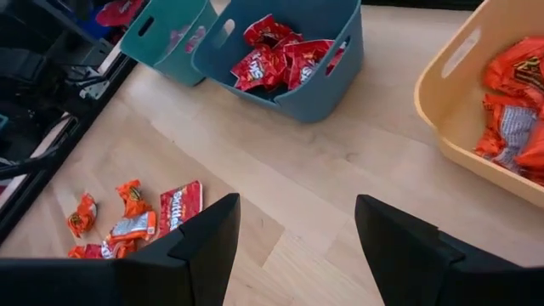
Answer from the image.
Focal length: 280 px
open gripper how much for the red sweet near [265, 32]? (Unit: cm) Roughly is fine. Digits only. 5
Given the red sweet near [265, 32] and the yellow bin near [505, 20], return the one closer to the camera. yellow bin
